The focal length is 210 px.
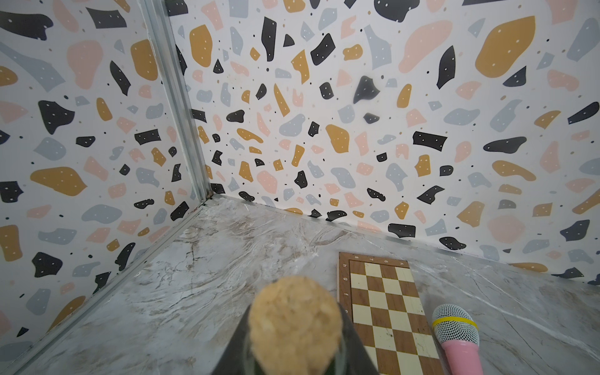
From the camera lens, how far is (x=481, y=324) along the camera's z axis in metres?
0.32

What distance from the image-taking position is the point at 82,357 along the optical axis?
0.913ft

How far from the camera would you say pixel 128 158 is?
41.8 cm

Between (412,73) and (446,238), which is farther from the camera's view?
(446,238)

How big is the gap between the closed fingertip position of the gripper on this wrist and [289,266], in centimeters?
31.0

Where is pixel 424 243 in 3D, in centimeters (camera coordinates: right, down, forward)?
(28.6, 10.1, 46.9)

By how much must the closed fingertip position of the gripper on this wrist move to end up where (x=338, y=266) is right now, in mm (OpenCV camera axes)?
(74, 66, 273)

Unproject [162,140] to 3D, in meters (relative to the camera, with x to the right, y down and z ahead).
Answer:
(-0.302, -0.116, 0.473)

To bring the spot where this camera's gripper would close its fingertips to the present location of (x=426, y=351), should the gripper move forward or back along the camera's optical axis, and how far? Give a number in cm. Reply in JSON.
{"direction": "forward", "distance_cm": 16.6}

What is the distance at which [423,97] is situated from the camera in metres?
0.34

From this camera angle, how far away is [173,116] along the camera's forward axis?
48.6cm

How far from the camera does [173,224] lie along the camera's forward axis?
54.2cm

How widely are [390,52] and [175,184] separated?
1.727ft

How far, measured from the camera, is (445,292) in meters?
0.36

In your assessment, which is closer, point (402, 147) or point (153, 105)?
point (402, 147)

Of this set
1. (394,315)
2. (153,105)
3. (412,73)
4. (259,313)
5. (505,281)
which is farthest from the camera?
(153,105)

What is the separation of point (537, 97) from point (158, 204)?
0.71 meters

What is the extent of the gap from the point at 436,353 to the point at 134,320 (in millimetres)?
423

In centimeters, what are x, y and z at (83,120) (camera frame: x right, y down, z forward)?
(-34.9, -11.6, 34.4)

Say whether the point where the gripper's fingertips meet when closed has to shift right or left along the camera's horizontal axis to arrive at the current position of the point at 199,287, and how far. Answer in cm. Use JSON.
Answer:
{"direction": "left", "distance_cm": 16.5}

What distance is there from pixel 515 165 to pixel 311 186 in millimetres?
361

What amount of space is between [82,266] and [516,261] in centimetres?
82.7

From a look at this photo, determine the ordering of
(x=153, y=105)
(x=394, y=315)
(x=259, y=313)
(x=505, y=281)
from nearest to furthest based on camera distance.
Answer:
(x=259, y=313)
(x=394, y=315)
(x=505, y=281)
(x=153, y=105)

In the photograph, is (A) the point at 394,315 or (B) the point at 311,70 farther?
(B) the point at 311,70

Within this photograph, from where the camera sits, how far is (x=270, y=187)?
1.750ft

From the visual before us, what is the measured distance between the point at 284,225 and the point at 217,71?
1.110 feet

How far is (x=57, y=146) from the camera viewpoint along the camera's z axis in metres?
0.32
